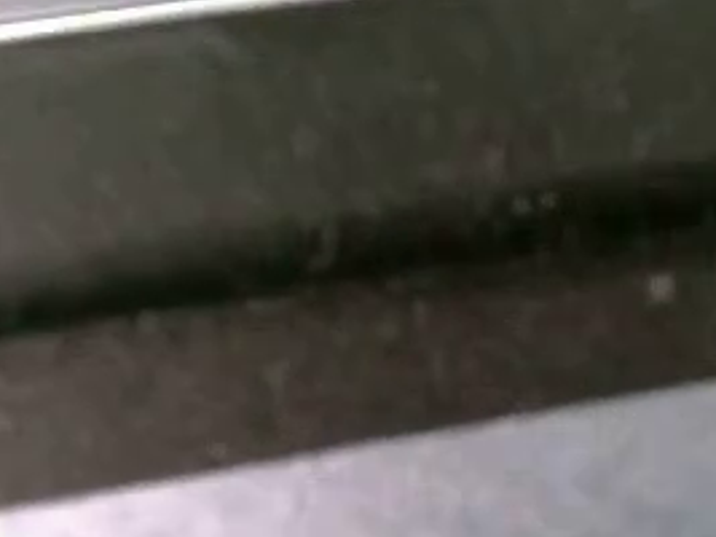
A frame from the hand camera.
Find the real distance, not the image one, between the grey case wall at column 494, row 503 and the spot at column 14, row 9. 23.9 centimetres.
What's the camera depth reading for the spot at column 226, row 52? 3.2 centimetres.
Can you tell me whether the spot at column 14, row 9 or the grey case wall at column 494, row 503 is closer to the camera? The grey case wall at column 494, row 503.
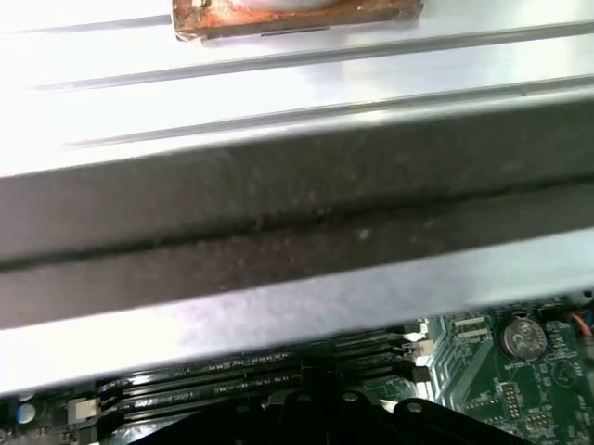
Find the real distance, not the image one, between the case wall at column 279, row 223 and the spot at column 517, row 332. 18.5 centimetres.
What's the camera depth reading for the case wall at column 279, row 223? 3.2 centimetres.
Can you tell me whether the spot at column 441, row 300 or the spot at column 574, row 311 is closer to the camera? The spot at column 441, row 300.
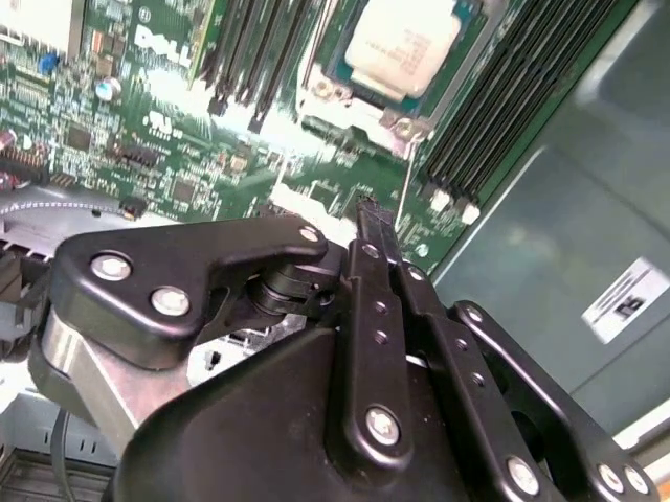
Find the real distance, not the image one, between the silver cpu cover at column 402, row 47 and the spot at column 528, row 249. 11.3 centimetres.
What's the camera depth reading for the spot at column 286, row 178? 23.3 centimetres.
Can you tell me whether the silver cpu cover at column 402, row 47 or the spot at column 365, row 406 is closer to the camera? The spot at column 365, row 406.
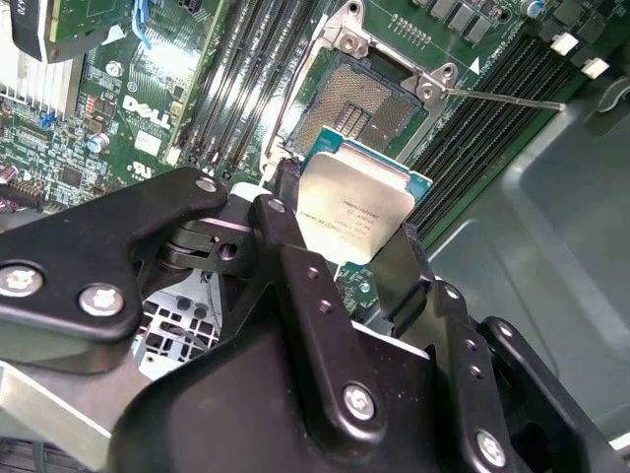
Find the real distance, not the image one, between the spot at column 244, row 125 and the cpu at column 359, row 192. 9.7 centimetres.
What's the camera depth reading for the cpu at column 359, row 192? 14.4 centimetres.
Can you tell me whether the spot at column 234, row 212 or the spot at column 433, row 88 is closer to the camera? The spot at column 234, row 212.
